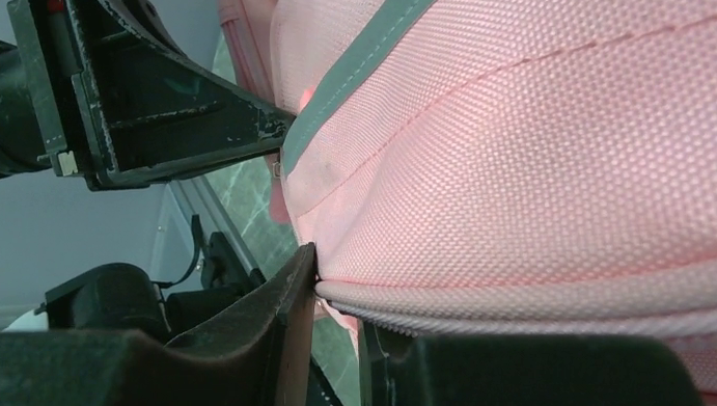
**Question:** The spot at (x=22, y=165) — depth? Round it. Write numbers in words.
**Answer:** Eight inches.

**Question:** Relative to the camera, is the spot at (x=502, y=87) nearer than the spot at (x=356, y=267)?
**Answer:** Yes.

**Question:** Find the depth of the spot at (x=672, y=240). Round it. Write numbers in words.
**Answer:** Three inches.

